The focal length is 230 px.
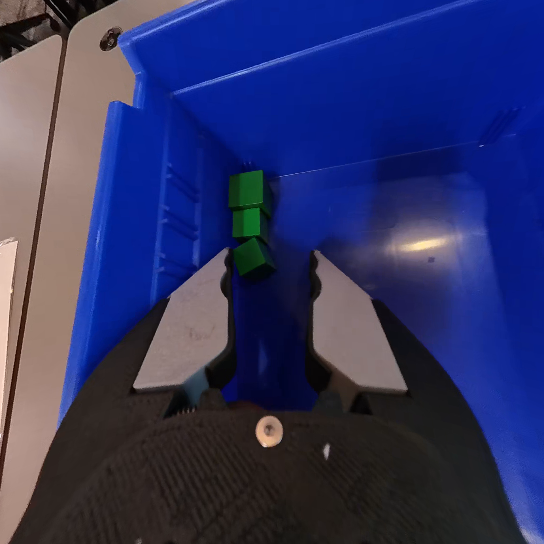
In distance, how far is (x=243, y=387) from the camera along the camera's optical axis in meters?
0.156

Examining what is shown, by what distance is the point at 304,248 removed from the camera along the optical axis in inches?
6.48

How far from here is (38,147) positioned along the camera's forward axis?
0.275 meters

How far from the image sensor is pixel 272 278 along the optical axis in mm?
166

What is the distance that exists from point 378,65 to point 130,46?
111 mm

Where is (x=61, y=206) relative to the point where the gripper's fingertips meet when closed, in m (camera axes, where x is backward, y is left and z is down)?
(-0.091, 0.225, -0.055)

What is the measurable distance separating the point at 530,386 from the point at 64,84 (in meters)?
0.521

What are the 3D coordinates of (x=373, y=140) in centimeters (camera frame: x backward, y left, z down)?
(-14.7, -6.5, -8.5)

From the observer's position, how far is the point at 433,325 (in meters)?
0.135

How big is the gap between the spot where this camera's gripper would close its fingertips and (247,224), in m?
0.024

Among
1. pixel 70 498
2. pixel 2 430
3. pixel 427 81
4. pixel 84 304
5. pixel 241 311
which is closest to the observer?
pixel 70 498

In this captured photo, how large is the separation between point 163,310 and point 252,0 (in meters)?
0.124

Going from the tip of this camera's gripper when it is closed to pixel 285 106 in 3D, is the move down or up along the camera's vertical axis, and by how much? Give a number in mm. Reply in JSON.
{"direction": "up", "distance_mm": 77}

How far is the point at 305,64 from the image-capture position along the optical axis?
10.6 cm

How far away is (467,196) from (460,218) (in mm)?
15

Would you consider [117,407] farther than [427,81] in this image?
No

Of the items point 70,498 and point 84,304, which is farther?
point 84,304

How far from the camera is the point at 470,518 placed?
0.039 metres

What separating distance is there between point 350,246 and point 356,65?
3.72 inches

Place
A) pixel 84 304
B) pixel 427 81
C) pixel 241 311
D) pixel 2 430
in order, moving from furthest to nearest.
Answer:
pixel 2 430, pixel 241 311, pixel 427 81, pixel 84 304

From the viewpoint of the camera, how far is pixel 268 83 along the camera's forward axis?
11.4 cm

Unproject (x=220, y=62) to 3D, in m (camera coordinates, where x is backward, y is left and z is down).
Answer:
(-0.107, 0.024, -0.098)

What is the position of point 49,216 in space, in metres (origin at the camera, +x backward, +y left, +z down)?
(-0.245, 0.239, -0.060)

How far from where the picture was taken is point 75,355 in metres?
0.074

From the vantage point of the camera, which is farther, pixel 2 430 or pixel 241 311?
pixel 2 430

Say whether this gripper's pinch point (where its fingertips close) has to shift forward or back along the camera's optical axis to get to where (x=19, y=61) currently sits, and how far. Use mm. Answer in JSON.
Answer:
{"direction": "forward", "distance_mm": 172}

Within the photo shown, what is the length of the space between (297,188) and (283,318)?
0.323 feet
